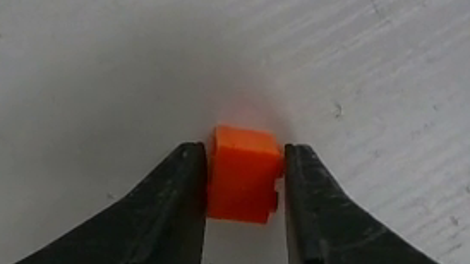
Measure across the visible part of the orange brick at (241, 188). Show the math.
Real size ≈ 2.0 cm
Edges: (237, 222), (250, 128)
Size in pixels = √((250 − 237)² + (222 − 128)²) = 95 px
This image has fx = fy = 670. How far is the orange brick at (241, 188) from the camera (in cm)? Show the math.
Depth = focal length × real size / size in pixels = 670 × 2.0 / 95 = 14.1 cm
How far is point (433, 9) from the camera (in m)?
0.15
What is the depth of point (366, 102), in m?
0.15
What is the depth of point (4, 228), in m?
0.15
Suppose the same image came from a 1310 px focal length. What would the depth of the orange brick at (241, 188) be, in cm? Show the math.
Depth = focal length × real size / size in pixels = 1310 × 2.0 / 95 = 27.6 cm
